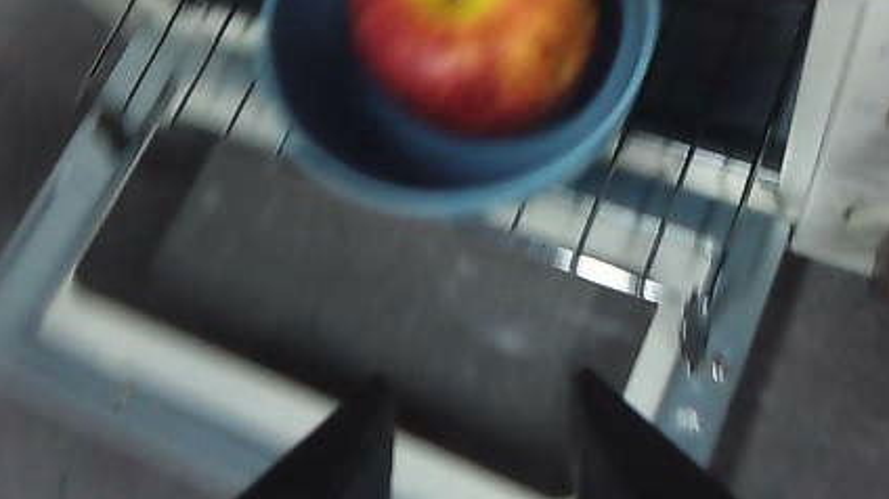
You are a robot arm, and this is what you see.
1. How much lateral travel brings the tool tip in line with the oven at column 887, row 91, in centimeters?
9 cm to the right.
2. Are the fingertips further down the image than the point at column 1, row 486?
No.
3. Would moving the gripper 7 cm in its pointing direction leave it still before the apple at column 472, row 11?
Yes.
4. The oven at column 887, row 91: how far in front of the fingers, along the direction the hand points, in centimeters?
10 cm.
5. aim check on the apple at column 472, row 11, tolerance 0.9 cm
No.
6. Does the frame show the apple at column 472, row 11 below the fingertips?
No.
